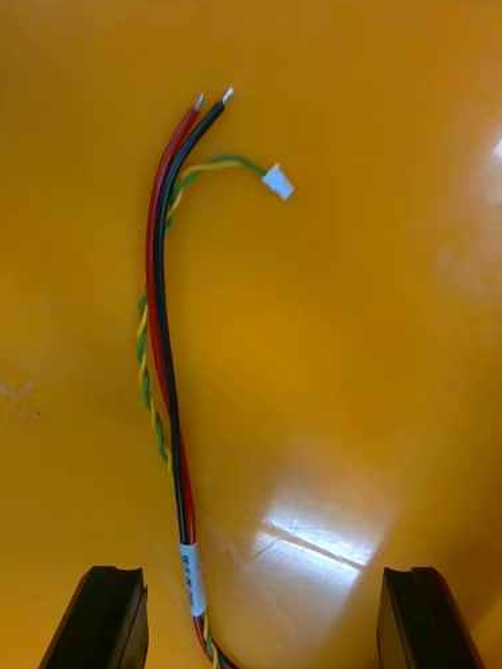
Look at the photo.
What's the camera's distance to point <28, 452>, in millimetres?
Approximately 129 mm.
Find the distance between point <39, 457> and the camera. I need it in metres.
Approximately 0.130 m.
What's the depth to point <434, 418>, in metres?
Approximately 0.120 m.
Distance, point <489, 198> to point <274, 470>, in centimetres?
Approximately 7.7 cm.
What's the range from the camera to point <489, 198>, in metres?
Approximately 0.101 m.
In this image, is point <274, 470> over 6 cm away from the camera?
Yes.
